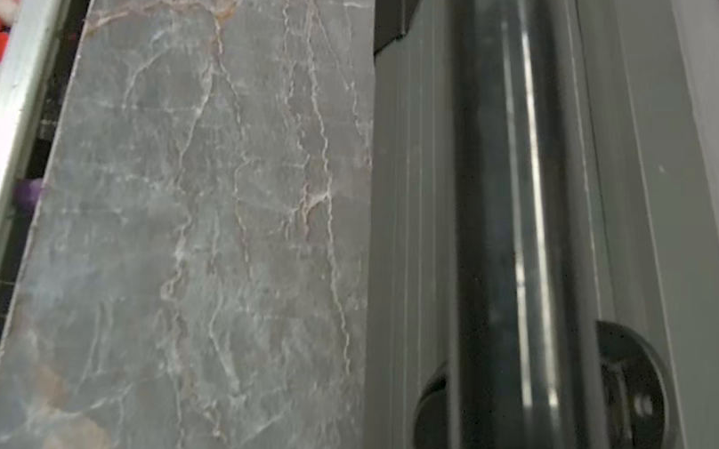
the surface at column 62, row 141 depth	24.0 cm
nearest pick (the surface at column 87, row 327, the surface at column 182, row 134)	the surface at column 87, row 327
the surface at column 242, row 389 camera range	22.8 cm
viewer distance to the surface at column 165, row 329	22.8 cm
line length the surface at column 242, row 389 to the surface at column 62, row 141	9.8 cm
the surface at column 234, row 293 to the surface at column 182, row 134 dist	6.0 cm
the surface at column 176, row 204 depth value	24.4 cm
